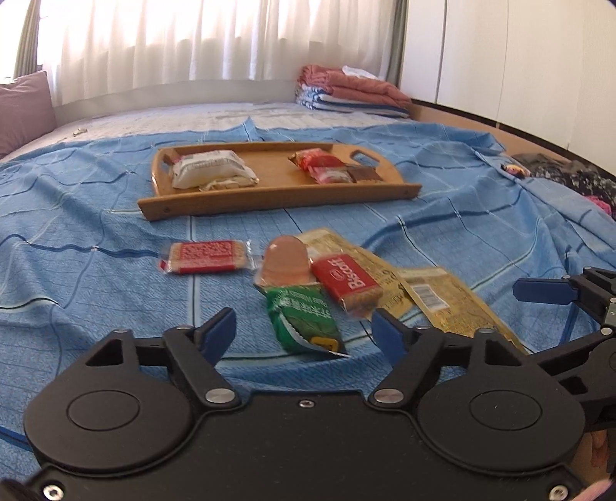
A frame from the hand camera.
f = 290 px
Any idea how far pixel (x=199, y=367) is from the wooden tray at (x=277, y=198)? The distance is about 26.5 centimeters.
Distance between the pink jelly cup at (x=287, y=260) and the red cracker pack at (x=204, y=256) please About 7.0 centimeters.
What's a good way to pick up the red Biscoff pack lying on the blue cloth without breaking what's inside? Grip it gently by its sides and lift it slowly, squeezing no harder than needed.
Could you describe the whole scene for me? A bed with a wrinkled blue cover has several snack packets lying on it, with a wooden tray holding more packets behind them. Folded fabrics are stacked at the back near pale curtains, and black gripper parts fill the front of the view.
Give me the direct distance from the red Biscoff pack at (x=347, y=283) to the point at (x=210, y=167). About 24.0 centimeters.
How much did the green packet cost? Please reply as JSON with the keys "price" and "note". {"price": null, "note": "The photo doesn't show what the green packet cost, so I can't tell."}
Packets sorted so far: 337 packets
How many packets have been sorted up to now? So far, 337 packets have been sorted.
